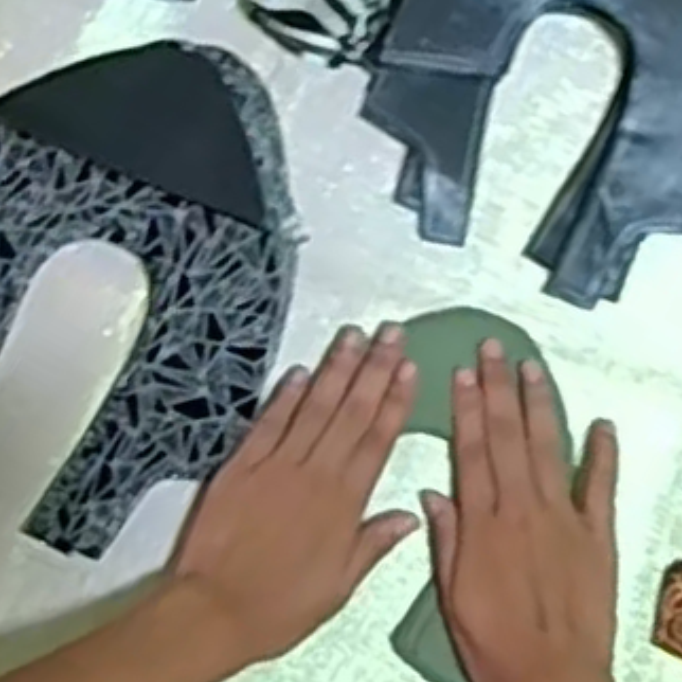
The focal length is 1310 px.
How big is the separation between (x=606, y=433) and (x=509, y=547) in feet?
0.266

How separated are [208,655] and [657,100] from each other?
1.123 feet

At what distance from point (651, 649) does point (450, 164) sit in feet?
0.847

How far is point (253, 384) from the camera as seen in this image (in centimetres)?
63.9

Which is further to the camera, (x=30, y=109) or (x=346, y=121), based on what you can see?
(x=346, y=121)

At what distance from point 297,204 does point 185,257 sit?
0.243 feet

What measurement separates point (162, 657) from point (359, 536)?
123mm

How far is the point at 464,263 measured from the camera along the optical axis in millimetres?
672

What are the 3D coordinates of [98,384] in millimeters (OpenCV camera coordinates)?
(-118, 21, 656)

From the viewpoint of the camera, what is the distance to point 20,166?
633 millimetres

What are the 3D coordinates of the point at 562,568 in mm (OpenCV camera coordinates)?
(99, 102, 590)

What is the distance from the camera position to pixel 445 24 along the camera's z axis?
0.649 meters

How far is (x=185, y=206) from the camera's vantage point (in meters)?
0.629

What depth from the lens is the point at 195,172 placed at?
66.7 centimetres

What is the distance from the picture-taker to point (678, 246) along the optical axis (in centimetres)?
65.2

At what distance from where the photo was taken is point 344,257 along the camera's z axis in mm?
672

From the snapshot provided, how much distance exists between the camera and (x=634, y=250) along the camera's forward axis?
25.83 inches

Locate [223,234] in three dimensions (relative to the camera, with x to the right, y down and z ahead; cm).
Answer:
(-5.6, -5.1, 63.1)

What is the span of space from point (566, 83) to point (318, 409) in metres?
0.214
